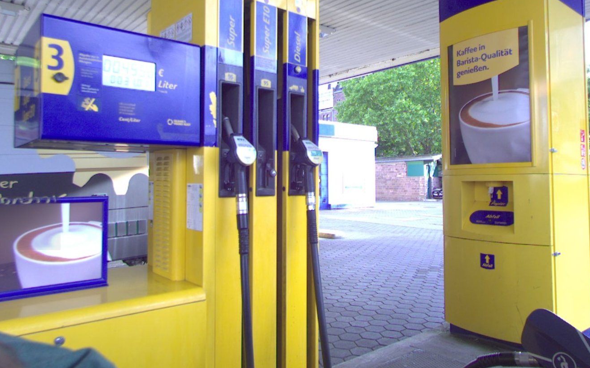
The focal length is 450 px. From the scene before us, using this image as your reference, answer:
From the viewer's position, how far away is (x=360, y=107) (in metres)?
39.6

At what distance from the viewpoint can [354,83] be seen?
142ft

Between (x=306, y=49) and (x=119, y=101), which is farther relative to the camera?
(x=306, y=49)

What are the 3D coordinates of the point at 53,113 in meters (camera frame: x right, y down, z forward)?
(-0.69, -0.19, 1.25)

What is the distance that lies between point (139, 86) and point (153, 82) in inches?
9.9

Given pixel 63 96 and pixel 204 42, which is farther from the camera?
pixel 204 42

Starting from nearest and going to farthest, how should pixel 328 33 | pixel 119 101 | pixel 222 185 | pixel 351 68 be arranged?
pixel 119 101 < pixel 328 33 < pixel 351 68 < pixel 222 185

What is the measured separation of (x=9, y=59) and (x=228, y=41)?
413 cm

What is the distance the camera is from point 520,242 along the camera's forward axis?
11038 millimetres

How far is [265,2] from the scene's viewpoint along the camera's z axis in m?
1.53

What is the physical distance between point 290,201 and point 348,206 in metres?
13.9

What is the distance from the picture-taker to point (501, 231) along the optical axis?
14169 mm

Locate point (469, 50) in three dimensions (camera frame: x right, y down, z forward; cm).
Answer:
(142, -105, 361)

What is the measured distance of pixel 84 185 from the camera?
4849 mm

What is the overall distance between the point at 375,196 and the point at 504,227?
416 inches

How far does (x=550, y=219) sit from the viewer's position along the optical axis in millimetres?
17984

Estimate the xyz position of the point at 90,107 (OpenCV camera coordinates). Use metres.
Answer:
(-0.54, -0.20, 1.17)

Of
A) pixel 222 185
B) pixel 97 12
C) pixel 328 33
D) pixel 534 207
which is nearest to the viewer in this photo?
pixel 97 12

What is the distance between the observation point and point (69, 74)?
1262 millimetres

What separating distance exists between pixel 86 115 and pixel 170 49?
1.09 ft

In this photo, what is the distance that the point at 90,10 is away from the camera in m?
1.17

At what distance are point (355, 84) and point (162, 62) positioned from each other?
3923cm

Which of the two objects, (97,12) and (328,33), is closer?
(97,12)
